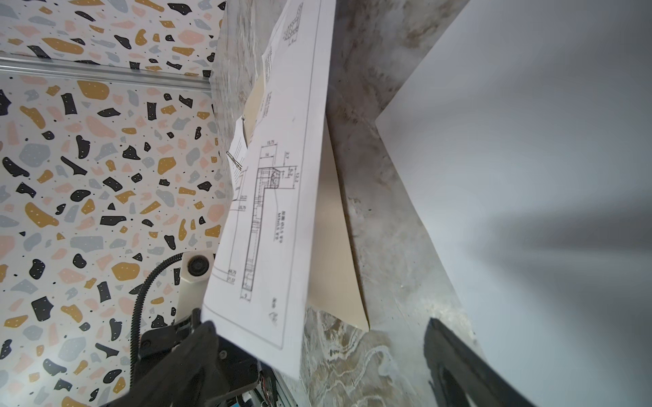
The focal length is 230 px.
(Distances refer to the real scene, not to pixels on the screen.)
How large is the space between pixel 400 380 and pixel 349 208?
0.411ft

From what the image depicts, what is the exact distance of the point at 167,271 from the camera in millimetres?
741

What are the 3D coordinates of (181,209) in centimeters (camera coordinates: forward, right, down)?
(76.2, -46.8, 2.6)

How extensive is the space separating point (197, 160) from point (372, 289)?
2.590 feet

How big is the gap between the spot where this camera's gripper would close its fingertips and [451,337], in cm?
4.9

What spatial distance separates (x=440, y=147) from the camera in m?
0.122

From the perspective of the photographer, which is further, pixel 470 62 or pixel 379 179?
pixel 379 179

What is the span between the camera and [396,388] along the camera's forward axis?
17.2 cm

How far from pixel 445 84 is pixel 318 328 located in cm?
26.4

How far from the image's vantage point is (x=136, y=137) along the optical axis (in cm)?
70.4

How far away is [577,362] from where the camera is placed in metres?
0.086

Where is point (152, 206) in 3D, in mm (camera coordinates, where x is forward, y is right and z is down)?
(724, -537, 13)

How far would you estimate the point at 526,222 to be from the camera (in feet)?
0.310

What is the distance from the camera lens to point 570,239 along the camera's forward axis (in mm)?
84

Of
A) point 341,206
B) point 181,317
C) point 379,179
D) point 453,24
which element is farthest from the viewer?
point 181,317

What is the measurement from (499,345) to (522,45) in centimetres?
12.4

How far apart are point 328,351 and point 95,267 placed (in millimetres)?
774

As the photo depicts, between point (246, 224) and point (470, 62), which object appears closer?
point (470, 62)

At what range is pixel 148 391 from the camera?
61 millimetres

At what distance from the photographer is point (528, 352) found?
99 mm

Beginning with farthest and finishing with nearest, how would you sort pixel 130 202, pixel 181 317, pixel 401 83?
1. pixel 130 202
2. pixel 181 317
3. pixel 401 83

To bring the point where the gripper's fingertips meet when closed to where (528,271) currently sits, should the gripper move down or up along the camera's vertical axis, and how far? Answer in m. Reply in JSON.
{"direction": "up", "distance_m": 0.023}

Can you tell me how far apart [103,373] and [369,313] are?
0.908 meters

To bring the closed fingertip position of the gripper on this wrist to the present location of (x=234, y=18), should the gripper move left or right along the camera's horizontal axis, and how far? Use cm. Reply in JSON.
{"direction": "left", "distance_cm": 15.9}

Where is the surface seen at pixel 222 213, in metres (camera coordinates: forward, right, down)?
(0.823, -0.355, 0.041)

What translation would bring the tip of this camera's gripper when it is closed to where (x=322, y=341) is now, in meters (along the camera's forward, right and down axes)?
(0.175, 0.002, 0.104)

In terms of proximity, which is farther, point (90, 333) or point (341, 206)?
point (90, 333)
